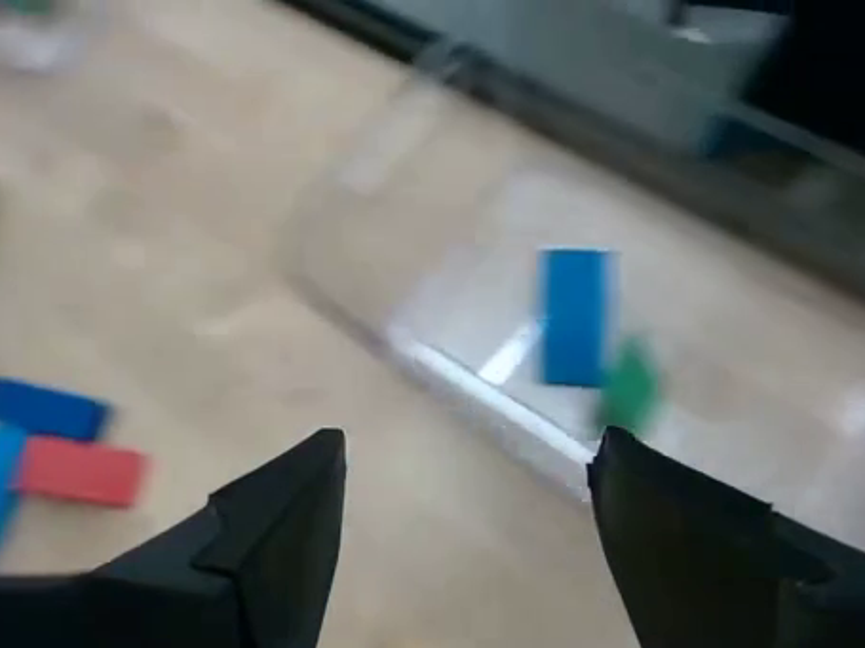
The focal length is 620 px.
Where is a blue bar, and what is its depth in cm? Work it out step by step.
Location: (575, 316)
Edges: (576, 247), (576, 386)
Apparent size = 386 - 247 = 139 px
Physical size ≈ 6.8 cm
Depth = focal length · physical size / apparent size = 620 · 6.8 / 139 = 30.3 cm
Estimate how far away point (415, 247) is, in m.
0.347
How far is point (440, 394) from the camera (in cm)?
31.6
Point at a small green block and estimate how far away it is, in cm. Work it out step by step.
Location: (630, 386)
Edges: (608, 381), (656, 393)
Apparent size = √((656 - 608)² + (393 - 381)²) = 49 px
Physical size ≈ 2.4 cm
Depth = focal length · physical size / apparent size = 620 · 2.4 / 49 = 30.4 cm
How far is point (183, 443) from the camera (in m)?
0.330
